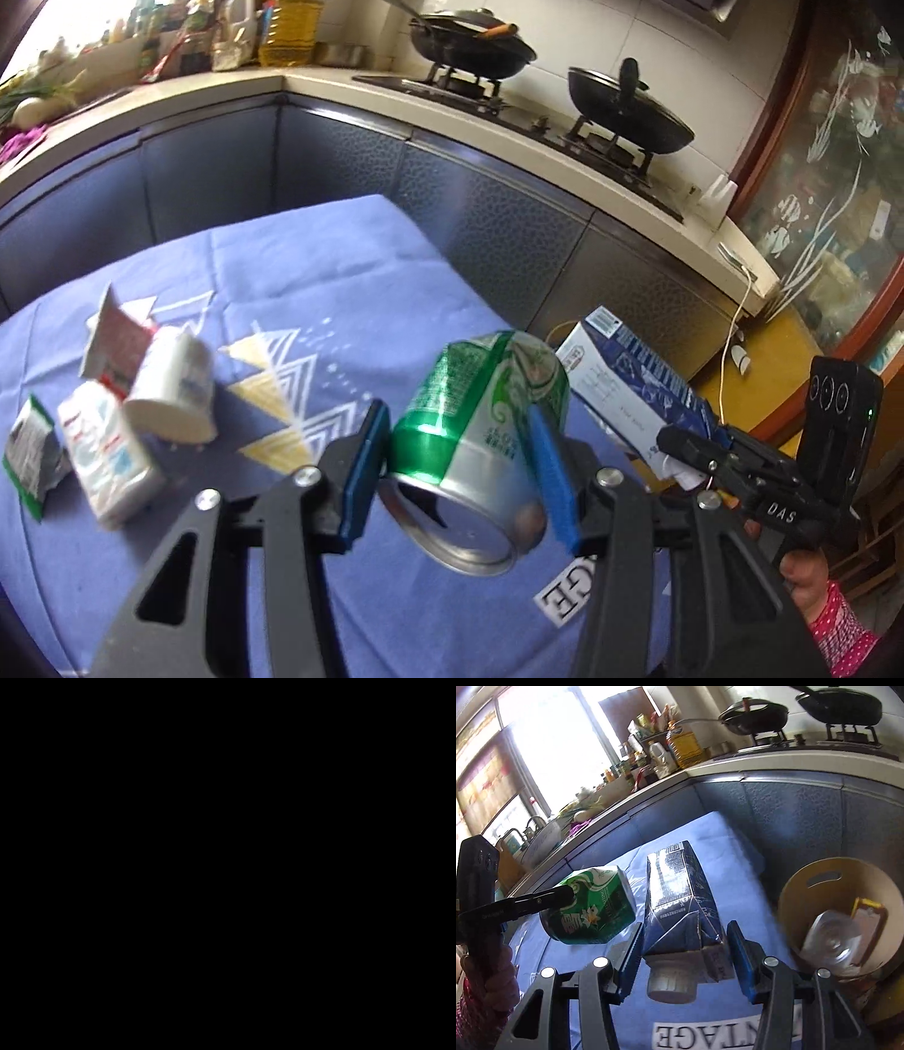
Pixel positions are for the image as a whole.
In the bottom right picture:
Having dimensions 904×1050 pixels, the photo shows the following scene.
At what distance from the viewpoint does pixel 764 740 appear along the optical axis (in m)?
0.597

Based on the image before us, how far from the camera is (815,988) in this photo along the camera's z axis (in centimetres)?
4.9

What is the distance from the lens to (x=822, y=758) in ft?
0.886

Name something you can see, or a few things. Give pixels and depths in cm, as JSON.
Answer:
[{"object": "dark blue milk carton", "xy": [681, 904], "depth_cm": 10.7}, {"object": "round tan bin", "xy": [836, 895], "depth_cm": 26.5}]

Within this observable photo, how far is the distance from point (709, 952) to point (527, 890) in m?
1.048

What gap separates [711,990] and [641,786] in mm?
1242

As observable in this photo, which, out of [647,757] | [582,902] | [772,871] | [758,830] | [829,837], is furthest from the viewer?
[647,757]

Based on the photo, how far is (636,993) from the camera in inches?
7.85

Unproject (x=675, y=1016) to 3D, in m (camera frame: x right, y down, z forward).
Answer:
(-0.006, 0.162, 0.158)

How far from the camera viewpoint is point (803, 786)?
1.262 feet

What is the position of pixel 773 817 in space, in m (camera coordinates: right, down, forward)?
(0.321, -0.177, 0.571)

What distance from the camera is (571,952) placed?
32.0 cm

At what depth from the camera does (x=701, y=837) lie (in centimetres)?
39.9

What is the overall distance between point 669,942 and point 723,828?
0.345 metres

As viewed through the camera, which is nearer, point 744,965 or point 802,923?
point 744,965

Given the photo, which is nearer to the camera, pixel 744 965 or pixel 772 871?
pixel 744 965

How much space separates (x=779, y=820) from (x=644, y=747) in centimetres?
102.1

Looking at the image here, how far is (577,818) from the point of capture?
109.2 centimetres
